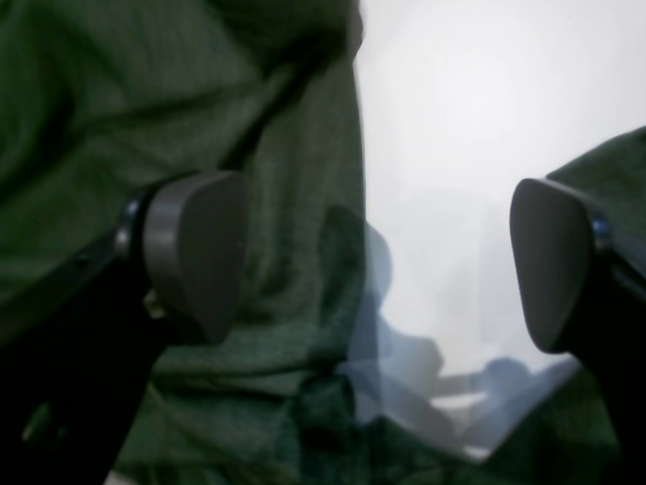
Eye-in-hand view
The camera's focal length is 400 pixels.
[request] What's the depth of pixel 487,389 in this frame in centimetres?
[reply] 14.5
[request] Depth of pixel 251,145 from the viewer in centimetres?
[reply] 15.0
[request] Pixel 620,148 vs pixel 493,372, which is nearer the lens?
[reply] pixel 620,148
